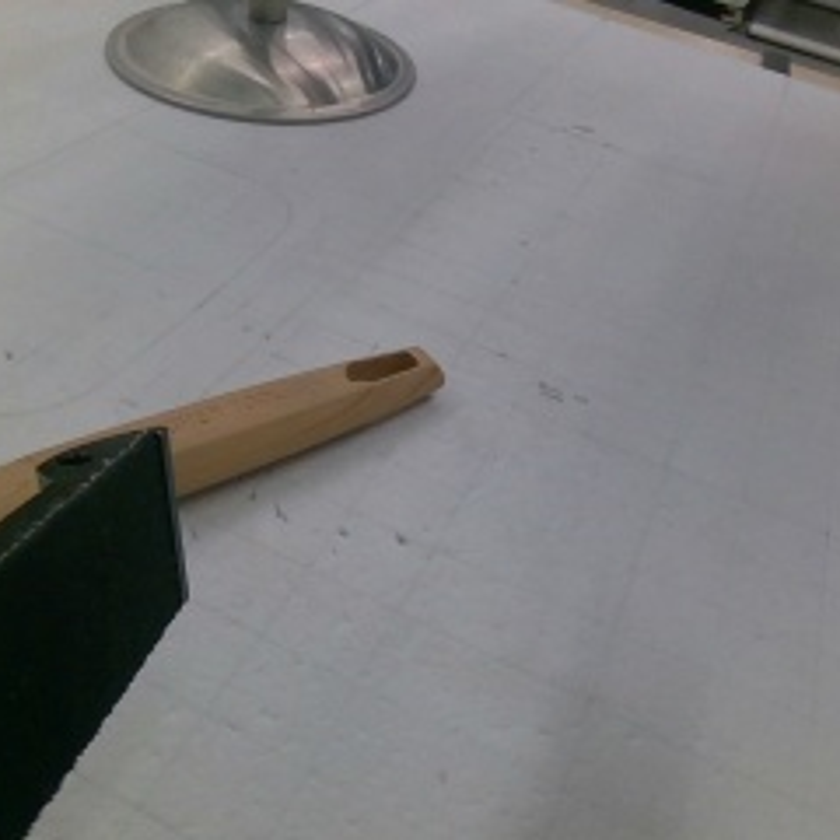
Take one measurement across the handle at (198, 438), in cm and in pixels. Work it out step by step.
Real size ≈ 2.2 cm
Edges: (188, 403), (212, 487)
Size in the image = √((212 − 188)² + (487 − 403)²) = 87 px
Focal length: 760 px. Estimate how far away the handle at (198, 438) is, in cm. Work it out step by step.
Distance from the camera = focal length × real size / size in the image = 760 × 2.2 / 87 = 19.2 cm
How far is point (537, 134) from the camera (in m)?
0.371
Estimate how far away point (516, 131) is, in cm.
36.9
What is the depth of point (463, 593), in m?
0.183
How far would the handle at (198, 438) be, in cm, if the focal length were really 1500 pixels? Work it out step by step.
Distance from the camera = focal length × real size / size in the image = 1500 × 2.2 / 87 = 37.9 cm
